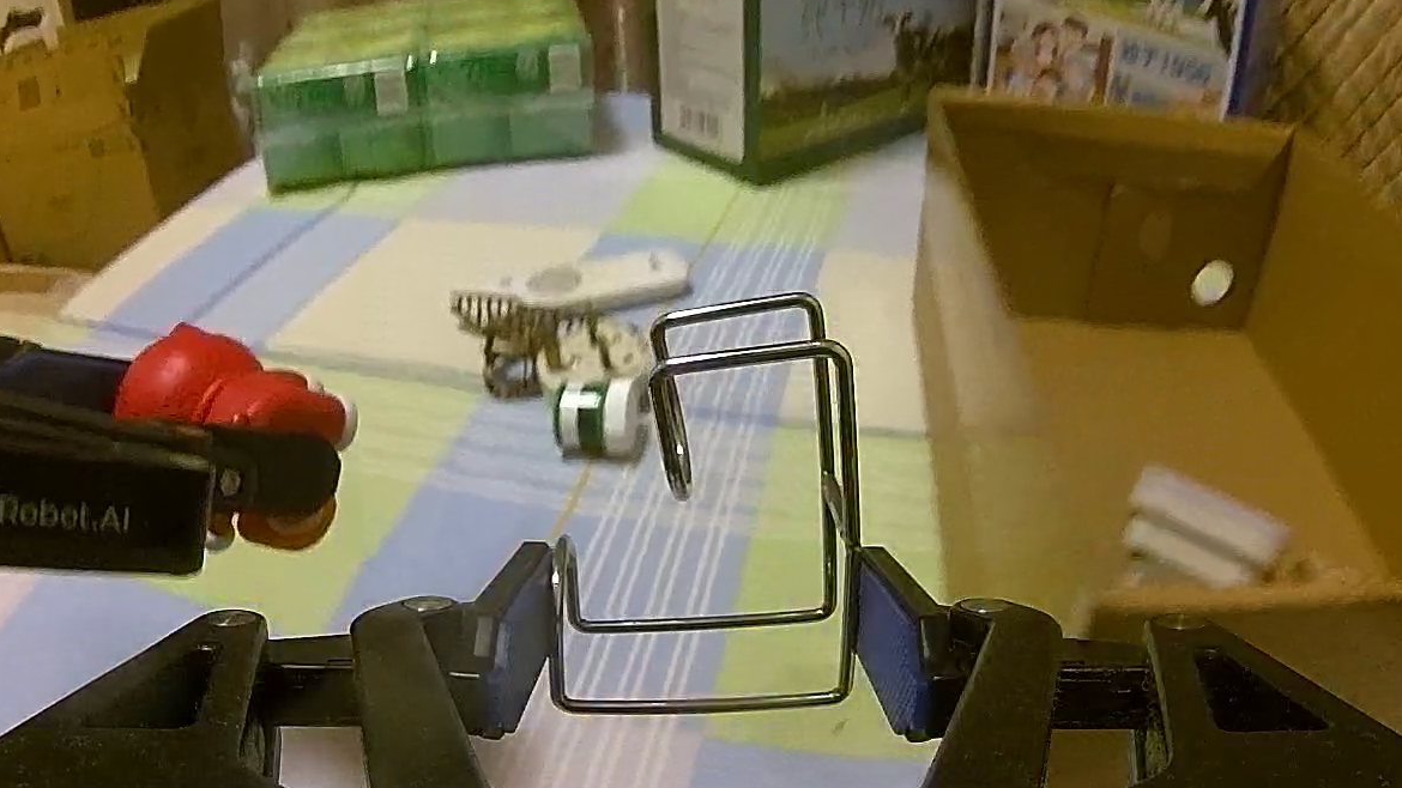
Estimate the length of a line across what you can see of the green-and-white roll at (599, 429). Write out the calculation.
Physical size ~ 3.3 cm
Opposite edges: (598, 380), (601, 457)
Apparent size = sqrt((601 - 598)**2 + (457 - 380)**2) = 77 px
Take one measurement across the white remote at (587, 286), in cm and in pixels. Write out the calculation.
Physical size ~ 9.9 cm
Opposite edges: (514, 298), (688, 271)
Apparent size = sqrt((688 - 514)**2 + (298 - 271)**2) = 176 px
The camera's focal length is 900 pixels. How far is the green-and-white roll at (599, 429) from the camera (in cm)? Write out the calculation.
Distance from the camera = focal length * physical size / apparent size = 900 * 3.3 / 77 = 38.6 cm
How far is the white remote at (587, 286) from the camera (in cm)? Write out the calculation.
Distance from the camera = focal length * physical size / apparent size = 900 * 9.9 / 176 = 50.6 cm
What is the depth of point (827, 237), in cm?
57.1
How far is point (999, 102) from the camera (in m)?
0.416
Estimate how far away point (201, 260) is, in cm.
55.9
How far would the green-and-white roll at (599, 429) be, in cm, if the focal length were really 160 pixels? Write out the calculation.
Distance from the camera = focal length * physical size / apparent size = 160 * 3.3 / 77 = 6.9 cm
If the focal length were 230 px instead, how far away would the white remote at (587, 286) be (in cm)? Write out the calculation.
Distance from the camera = focal length * physical size / apparent size = 230 * 9.9 / 176 = 12.9 cm
